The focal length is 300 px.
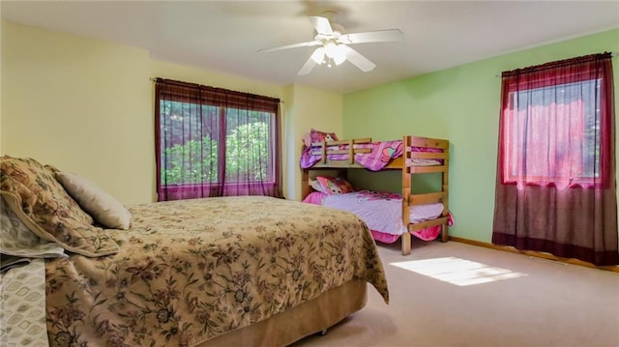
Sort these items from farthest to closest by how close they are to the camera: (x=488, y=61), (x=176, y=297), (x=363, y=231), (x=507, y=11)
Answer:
(x=488, y=61)
(x=507, y=11)
(x=363, y=231)
(x=176, y=297)

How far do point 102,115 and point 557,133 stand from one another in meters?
4.52

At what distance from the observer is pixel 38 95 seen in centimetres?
271

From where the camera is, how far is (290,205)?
216cm

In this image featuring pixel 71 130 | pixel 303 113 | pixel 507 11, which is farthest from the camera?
pixel 303 113

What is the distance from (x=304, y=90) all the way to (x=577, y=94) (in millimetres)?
3289

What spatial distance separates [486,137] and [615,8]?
1517 millimetres

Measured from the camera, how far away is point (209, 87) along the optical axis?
3.93m

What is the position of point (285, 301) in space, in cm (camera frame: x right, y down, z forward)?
(-12, 63, 151)

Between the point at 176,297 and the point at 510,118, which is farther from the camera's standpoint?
the point at 510,118

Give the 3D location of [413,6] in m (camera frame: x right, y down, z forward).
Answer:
(0.80, -1.28, 2.32)

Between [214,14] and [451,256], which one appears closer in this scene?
[214,14]

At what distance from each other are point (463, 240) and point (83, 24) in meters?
4.59

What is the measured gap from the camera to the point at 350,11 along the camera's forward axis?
7.84 feet

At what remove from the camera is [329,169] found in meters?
5.21

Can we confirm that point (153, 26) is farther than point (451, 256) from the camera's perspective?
No

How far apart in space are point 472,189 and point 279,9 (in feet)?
9.85

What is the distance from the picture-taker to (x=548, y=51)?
10.2 ft

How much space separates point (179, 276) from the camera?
1181 millimetres

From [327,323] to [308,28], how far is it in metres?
2.38

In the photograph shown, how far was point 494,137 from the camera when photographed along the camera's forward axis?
3.51 metres

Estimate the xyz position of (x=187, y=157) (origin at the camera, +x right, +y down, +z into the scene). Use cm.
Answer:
(-152, -20, 377)

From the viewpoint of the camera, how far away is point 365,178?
16.4 ft
